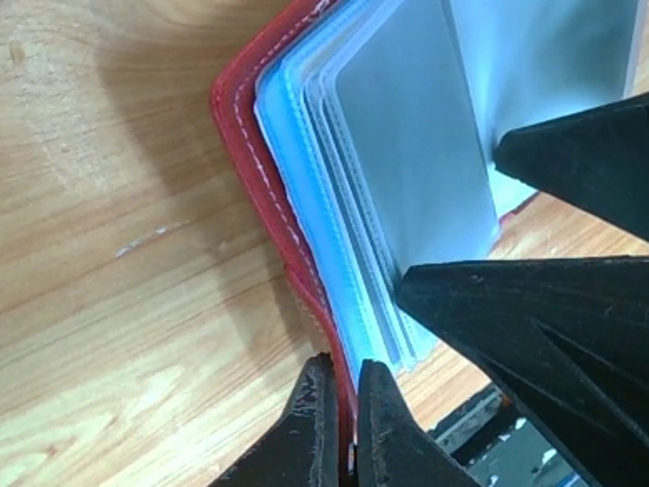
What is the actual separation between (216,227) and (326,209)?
0.030 m

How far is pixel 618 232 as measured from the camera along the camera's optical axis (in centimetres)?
29.8

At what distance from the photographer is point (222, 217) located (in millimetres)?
174

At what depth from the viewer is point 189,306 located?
0.175 m

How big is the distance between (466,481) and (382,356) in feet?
0.315

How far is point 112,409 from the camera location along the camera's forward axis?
0.558ft

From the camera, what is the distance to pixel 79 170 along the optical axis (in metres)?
0.149

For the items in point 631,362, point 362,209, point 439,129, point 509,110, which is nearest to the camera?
point 631,362

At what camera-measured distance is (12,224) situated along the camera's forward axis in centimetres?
14.4

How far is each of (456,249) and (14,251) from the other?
0.386 feet

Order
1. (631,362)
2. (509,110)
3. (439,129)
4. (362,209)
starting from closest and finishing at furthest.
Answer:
(631,362) → (362,209) → (439,129) → (509,110)

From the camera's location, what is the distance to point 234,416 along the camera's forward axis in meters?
0.195

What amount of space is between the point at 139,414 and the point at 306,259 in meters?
0.058

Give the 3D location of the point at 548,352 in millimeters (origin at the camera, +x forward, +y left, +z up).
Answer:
(162, -51, -25)

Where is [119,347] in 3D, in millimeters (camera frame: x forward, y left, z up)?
(167, 47, -24)

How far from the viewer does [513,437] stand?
29.9 cm

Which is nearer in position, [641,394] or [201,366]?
[641,394]

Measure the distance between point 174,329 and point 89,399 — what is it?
25mm

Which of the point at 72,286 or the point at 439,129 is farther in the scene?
the point at 439,129

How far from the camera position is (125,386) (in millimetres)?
171

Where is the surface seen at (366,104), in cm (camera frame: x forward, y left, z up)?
(16.6, -1.0, 3.1)

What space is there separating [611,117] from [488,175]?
0.130 ft
